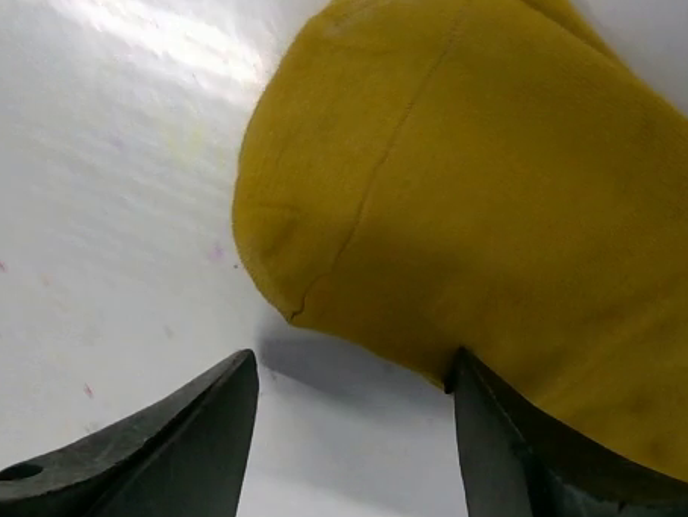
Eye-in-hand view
- the sock side relative to gripper (left/right): Right.
- gripper approach offset of the sock: 0.5 in.
